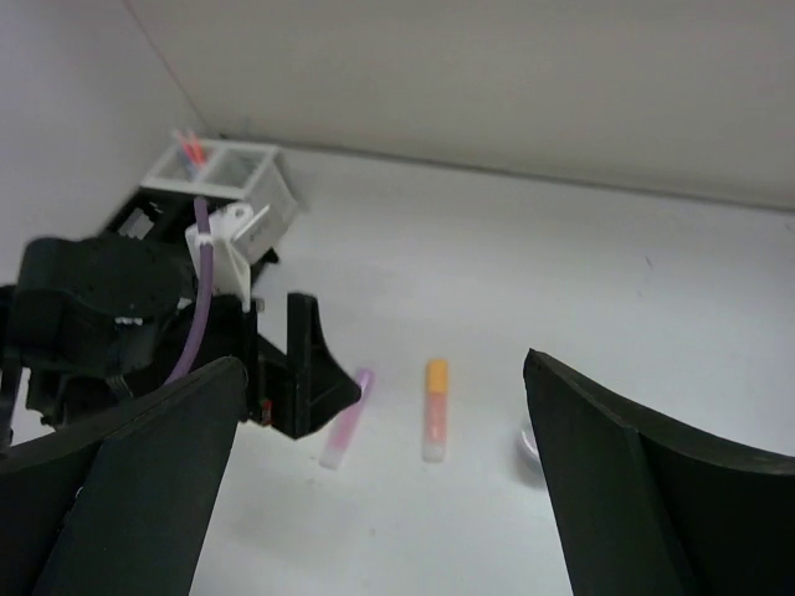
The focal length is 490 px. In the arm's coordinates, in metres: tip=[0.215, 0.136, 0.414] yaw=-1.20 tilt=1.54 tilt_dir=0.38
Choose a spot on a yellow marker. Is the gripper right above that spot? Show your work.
Yellow marker: at (435, 441)
Spot straight below the gripper: (476, 576)
Error right in the picture ≈ -0.031 m
Error up in the picture ≈ 0.130 m
Picture right, in the arm's axes = (cos(yaw), sin(yaw)) = (cos(-1.20), sin(-1.20)) = (0.362, -0.932)
Picture up, in the arm's axes = (-sin(yaw), cos(yaw)) = (0.932, 0.362)
Move = error right × picture right + error up × picture up = -0.031 × (0.362, -0.932) + 0.130 × (0.932, 0.362) = (0.110, 0.076) m
Target = tip + move = (0.215, 0.136) + (0.110, 0.076) = (0.325, 0.212) m
Length of the move = √(0.110² + 0.076²) = 0.134 m
Lined up (within 0.02 m)? 0.134 ≥ 0.02, so no
